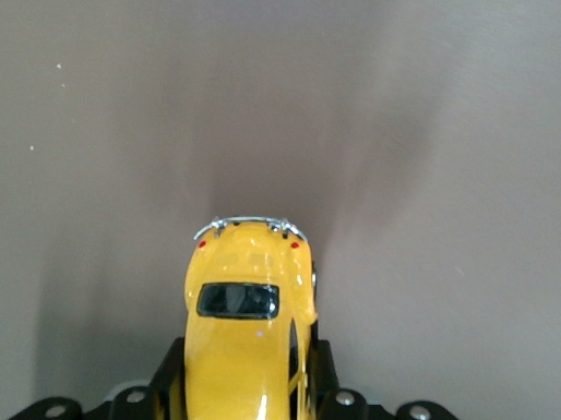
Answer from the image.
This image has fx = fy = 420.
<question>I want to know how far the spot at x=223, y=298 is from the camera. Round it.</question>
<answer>5 in.</answer>
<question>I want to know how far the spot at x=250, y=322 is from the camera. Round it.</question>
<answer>5 in.</answer>
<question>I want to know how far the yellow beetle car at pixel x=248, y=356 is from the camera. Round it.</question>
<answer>5 in.</answer>
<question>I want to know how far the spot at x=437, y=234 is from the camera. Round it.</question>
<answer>7 in.</answer>
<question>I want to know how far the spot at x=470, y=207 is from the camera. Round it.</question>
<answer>7 in.</answer>
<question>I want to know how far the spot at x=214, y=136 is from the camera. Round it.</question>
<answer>8 in.</answer>
